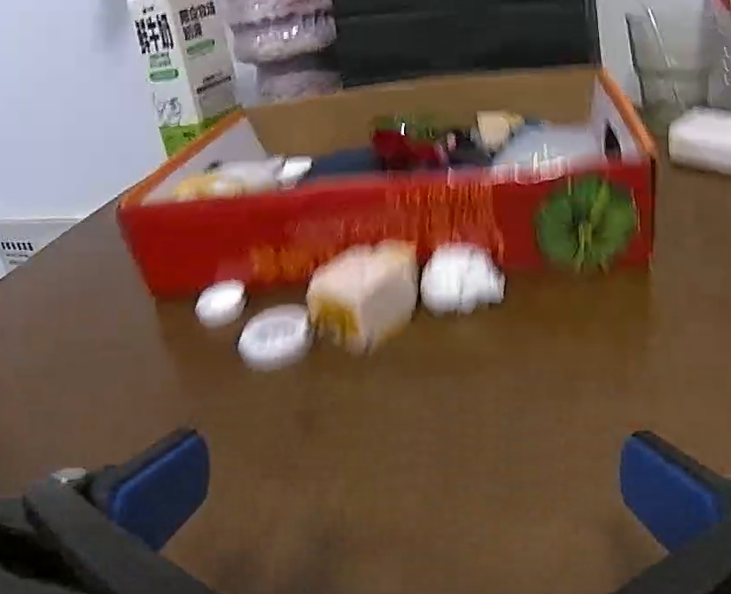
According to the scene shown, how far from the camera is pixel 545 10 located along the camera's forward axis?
0.534 m

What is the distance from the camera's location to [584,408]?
0.274 meters

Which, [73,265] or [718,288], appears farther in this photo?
[73,265]

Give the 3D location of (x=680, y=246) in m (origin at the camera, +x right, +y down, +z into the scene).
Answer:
(0.193, -0.031, 0.374)

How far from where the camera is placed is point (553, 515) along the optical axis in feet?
0.747

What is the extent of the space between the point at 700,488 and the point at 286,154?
550 mm

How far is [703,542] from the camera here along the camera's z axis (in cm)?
6.9

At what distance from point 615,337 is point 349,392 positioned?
13.4 centimetres

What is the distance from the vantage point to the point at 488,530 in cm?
22.9

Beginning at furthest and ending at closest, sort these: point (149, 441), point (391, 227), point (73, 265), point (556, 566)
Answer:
point (73, 265)
point (391, 227)
point (149, 441)
point (556, 566)

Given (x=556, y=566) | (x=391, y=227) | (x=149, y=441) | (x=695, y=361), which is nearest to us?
(x=556, y=566)

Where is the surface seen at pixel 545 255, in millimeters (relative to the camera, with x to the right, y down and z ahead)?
(100, -23, 359)

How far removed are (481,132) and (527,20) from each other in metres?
0.137

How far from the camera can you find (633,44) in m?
0.543

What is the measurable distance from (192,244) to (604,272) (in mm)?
250

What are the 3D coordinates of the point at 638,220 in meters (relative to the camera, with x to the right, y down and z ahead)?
(0.148, -0.041, 0.336)

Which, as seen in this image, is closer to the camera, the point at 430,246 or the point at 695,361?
the point at 695,361

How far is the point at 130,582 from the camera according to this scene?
0.064 m

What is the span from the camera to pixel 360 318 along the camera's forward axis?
0.336 meters

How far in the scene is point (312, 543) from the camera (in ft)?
0.786

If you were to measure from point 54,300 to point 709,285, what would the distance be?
0.456m

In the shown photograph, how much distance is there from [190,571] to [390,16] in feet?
1.759
